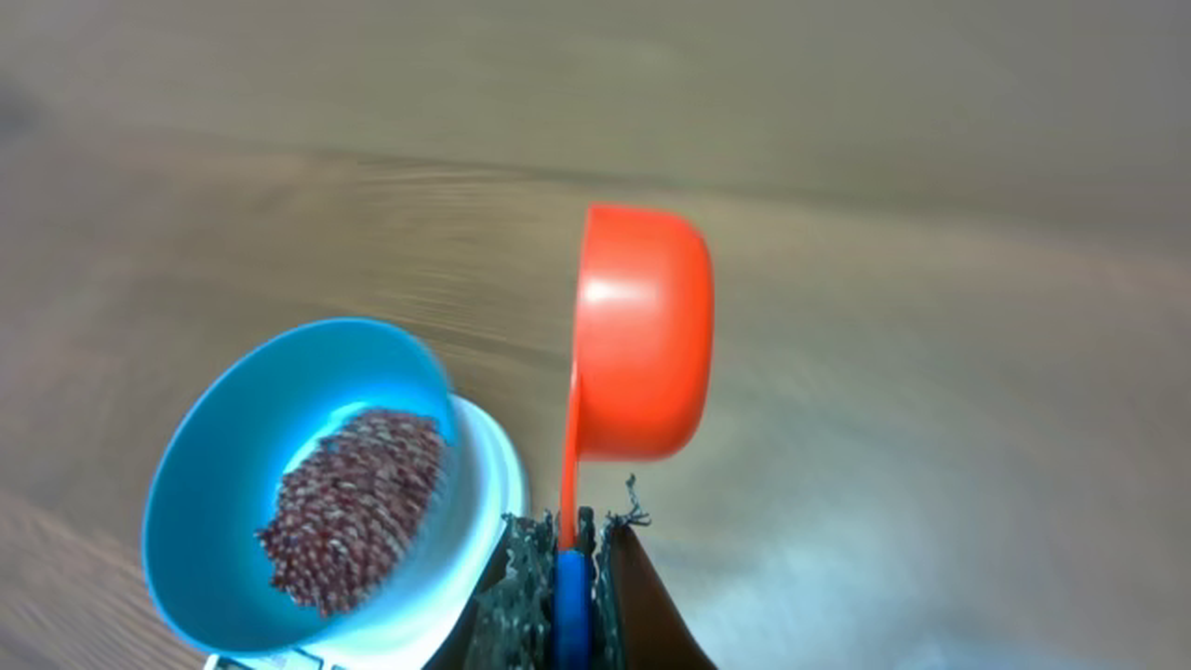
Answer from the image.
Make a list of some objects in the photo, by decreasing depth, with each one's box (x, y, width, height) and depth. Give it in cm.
- brown beans: [257, 409, 190, 207]; 33.8 cm
- blue bowl: [141, 318, 319, 339]; 33.5 cm
- white plate: [236, 396, 293, 274]; 31.3 cm

